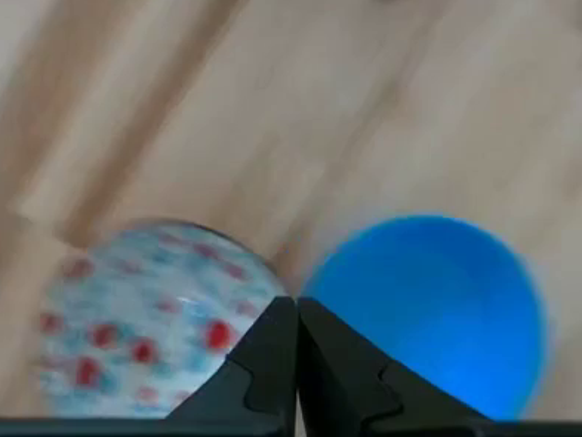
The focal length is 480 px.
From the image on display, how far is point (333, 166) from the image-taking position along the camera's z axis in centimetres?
29.1

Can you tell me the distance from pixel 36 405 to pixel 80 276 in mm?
102

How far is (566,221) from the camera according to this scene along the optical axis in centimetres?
31.6

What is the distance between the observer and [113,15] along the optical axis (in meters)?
0.27

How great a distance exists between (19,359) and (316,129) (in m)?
0.22

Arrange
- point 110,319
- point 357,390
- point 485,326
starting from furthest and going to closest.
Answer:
point 485,326 → point 110,319 → point 357,390

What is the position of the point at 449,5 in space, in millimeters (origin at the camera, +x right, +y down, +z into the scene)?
(95, -129, 301)

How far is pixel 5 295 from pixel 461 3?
0.32 meters

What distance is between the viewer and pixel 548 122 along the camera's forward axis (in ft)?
1.03

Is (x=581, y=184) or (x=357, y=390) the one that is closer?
(x=357, y=390)

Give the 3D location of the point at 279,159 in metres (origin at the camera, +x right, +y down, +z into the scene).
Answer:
(-0.008, -0.035, 0.286)

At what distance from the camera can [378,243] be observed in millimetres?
257

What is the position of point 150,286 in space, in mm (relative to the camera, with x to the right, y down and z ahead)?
(-69, 33, 229)

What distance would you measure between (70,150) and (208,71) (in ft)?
0.30

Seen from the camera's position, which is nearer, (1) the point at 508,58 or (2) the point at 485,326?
(2) the point at 485,326

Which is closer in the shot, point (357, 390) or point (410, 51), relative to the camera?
point (357, 390)

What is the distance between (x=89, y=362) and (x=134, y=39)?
17.9 centimetres

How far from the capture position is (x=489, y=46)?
0.31 meters

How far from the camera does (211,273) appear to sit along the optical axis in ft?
0.76

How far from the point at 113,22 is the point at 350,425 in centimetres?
27.0

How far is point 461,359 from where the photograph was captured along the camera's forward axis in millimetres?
267

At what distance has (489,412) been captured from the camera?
26.2 cm

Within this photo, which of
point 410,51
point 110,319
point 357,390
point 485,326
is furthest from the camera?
point 410,51
